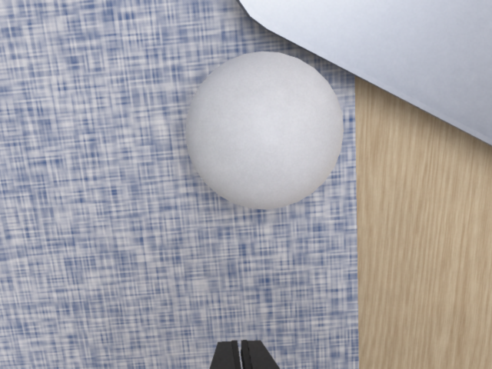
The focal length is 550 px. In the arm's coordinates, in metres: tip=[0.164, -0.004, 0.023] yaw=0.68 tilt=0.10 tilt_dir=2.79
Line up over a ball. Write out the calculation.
Ball: at (264, 130)
Spot straight below the gripper: (227, 199)
Gap right in the image ≈ 0.013 m
Gap up in the image ≈ 0.034 m
Image right, in the arm's axes = (cos(yaw), sin(yaw)) = (cos(0.68), sin(0.68)) = (0.778, 0.629)
Image up, in the arm's axes = (-sin(yaw), cos(yaw)) = (-0.629, 0.778)
Move = gap right · image right + gap up · image up = 0.013 · (0.778, 0.629) + 0.034 · (-0.629, 0.778) = (-0.011, 0.035) m
New position = tip + move = (0.164, -0.004) + (-0.011, 0.035) = (0.153, 0.031) m
Distance to move = √((-0.011)² + 0.035²) = 0.037 m
Lined up already (within 0.02 m)? 0.037 ≥ 0.02, so no
